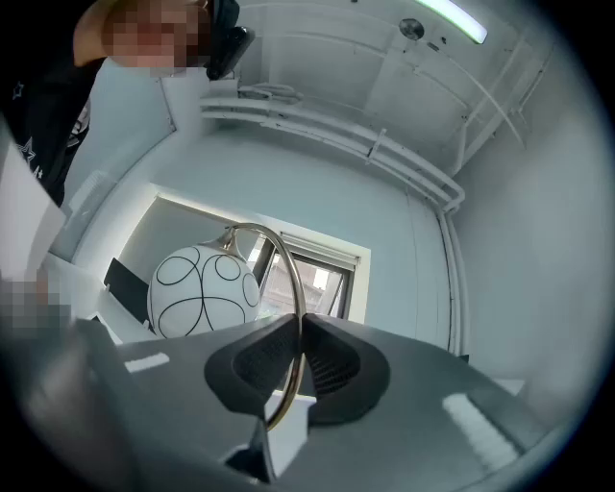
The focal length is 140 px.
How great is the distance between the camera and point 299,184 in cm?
120.3

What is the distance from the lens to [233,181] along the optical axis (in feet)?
3.588

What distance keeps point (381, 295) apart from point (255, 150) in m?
1.756

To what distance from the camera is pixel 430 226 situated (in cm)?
136.4

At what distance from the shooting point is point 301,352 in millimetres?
94

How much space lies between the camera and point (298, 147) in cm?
146.0

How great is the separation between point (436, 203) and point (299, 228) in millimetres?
1769

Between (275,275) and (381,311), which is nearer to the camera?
(381,311)

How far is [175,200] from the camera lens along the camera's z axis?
1.043 m

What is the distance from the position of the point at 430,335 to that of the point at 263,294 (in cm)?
140.9

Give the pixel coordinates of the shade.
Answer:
(203, 292)

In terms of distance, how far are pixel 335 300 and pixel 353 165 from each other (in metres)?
1.437

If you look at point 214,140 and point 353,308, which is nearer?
point 353,308

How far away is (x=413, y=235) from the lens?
1.237 metres

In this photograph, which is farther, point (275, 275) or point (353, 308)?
point (275, 275)

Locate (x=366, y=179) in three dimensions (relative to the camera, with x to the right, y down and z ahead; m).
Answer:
(0.646, -0.699, 1.438)

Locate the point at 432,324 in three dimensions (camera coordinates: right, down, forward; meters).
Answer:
(1.060, 0.683, 0.899)

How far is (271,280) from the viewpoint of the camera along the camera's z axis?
1129 mm
